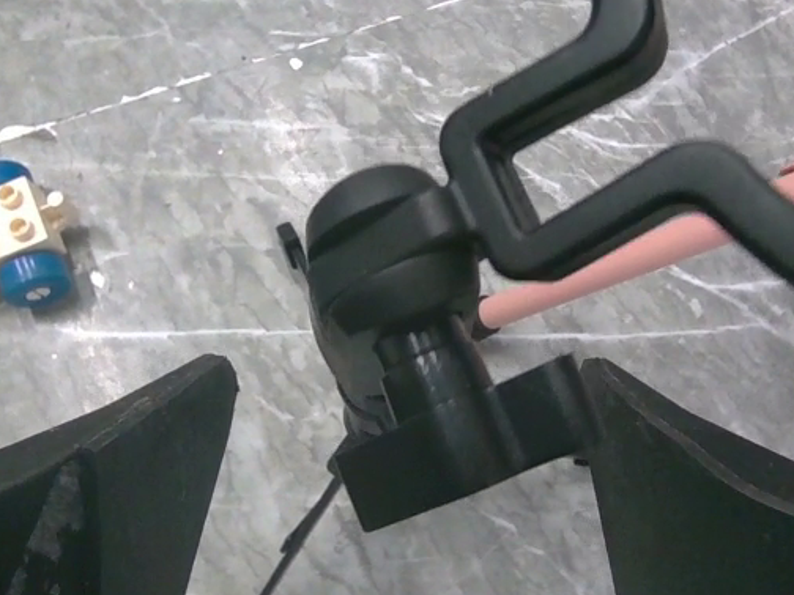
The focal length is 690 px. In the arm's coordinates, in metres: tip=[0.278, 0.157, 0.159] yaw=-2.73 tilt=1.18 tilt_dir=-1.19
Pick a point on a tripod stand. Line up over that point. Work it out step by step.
Tripod stand: pixel (385, 254)
Spot straight below the gripper: (400, 375)
Offset right in the picture: about -0.003 m
Offset up in the picture: about -0.003 m
Picture right, in the arm's axes = (cos(yaw), sin(yaw)) = (cos(-2.73), sin(-2.73)) = (-0.916, -0.400)
Picture up, in the arm's axes = (-sin(yaw), cos(yaw)) = (0.400, -0.916)
Move = offset right * picture right + offset up * picture up = -0.003 * (-0.916, -0.400) + (-0.003) * (0.400, -0.916) = (0.002, 0.004) m
New position = tip + move = (0.278, 0.157) + (0.002, 0.004) = (0.280, 0.161) m
Length of the move = sqrt(0.002^2 + 0.004^2) = 0.004 m
Lined up before moving (within 0.02 m)? 0.004 < 0.02, so yes
